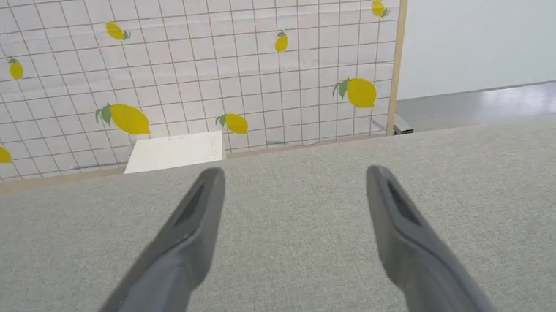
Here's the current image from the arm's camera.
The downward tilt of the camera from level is 31 degrees.
